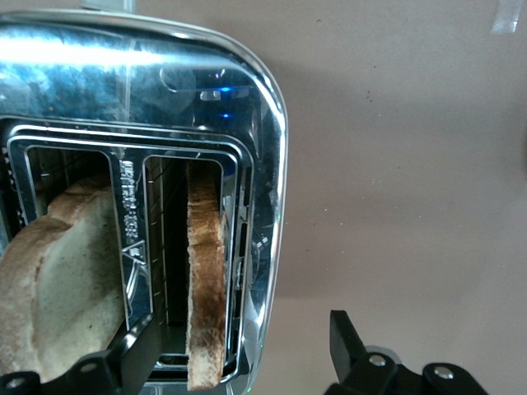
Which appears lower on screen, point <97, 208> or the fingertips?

The fingertips are lower in the picture.

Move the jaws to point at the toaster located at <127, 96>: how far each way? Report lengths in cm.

Before approaching the toaster located at <127, 96>, the arm must first move 4.7 cm left and 10.8 cm up.

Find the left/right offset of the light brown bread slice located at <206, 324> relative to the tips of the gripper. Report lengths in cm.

The TCP must translate sideways to align with the light brown bread slice located at <206, 324>, by 1.6 cm left.

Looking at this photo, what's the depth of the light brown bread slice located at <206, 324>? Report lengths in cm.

From where the picture was taken, the light brown bread slice located at <206, 324> is about 14.0 cm away.

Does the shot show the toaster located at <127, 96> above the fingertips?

Yes.

